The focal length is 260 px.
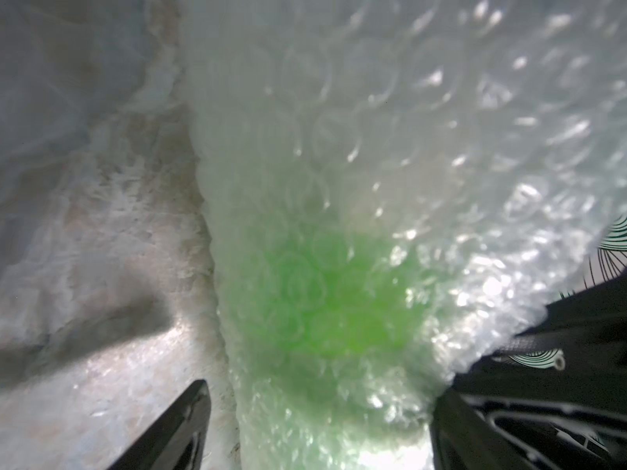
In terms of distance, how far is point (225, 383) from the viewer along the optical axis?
0.13m

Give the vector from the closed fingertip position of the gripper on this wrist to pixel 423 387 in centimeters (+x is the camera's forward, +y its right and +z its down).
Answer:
(-1.7, 3.2, -0.9)

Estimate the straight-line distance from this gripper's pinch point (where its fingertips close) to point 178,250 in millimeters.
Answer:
68

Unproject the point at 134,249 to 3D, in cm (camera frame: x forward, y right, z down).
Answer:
(8.8, -5.9, 0.4)

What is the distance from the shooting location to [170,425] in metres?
0.07

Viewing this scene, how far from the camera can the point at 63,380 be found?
87mm

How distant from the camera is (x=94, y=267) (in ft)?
0.27

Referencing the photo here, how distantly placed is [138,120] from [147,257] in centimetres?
4.1

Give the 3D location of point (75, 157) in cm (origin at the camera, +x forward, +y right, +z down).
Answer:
(7.3, -6.6, -2.0)

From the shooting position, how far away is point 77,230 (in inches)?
3.06

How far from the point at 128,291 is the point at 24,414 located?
45mm

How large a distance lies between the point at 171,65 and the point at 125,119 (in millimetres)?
20

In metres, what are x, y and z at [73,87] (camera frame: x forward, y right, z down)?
(0.069, -0.062, -0.036)

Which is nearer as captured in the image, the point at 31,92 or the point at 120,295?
the point at 31,92

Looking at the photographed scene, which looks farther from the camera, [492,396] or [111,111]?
[492,396]

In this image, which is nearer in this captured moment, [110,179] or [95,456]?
[110,179]

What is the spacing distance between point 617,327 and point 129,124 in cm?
17.7

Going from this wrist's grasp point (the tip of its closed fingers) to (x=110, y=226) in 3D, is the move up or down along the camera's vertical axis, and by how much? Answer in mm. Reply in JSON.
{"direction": "up", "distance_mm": 53}

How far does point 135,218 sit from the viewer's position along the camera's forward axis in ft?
0.28

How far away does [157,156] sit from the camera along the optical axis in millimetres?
84

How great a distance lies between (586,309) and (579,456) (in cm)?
5.0

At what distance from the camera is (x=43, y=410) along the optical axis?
3.39 inches

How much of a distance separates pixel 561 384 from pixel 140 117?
0.16 metres

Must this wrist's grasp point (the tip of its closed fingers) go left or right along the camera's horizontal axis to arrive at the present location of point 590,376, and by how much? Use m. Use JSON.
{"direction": "right", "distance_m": 0.089}

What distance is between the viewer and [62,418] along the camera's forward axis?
0.09 metres
